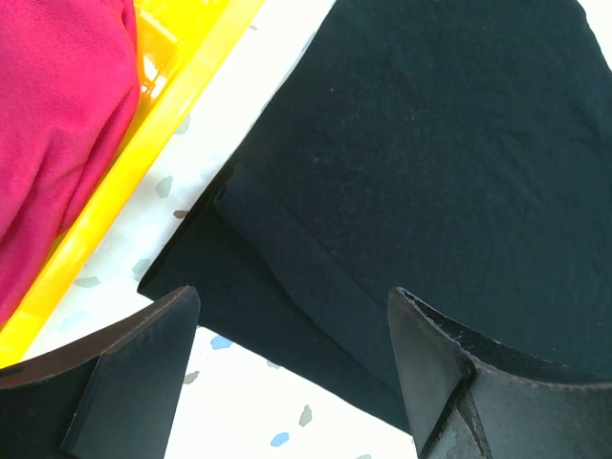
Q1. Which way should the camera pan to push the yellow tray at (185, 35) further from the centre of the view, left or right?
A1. right

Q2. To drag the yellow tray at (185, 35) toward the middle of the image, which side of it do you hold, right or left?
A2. right

